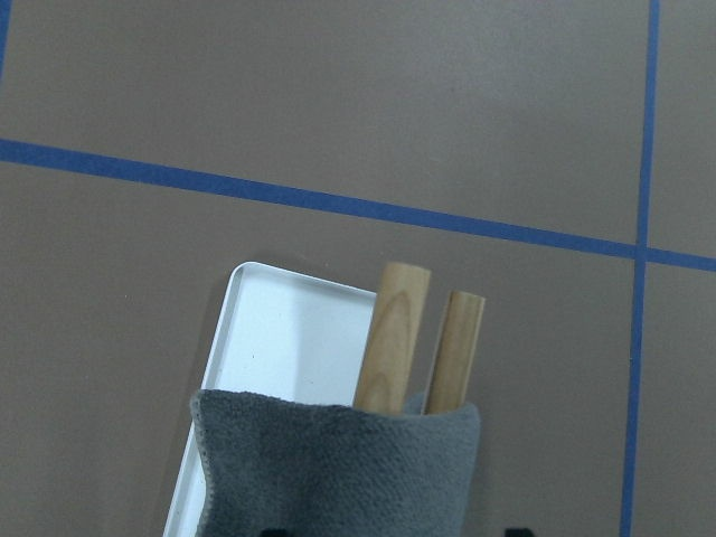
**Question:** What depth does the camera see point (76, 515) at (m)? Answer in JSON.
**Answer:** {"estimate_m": 0.239}

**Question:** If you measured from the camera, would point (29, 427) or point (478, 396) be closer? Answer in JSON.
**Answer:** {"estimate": "point (29, 427)"}

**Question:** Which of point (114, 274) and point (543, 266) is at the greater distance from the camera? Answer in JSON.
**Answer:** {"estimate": "point (543, 266)"}

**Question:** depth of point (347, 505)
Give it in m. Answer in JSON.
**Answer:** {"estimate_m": 0.159}

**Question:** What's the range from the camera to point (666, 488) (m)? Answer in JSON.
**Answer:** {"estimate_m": 0.370}

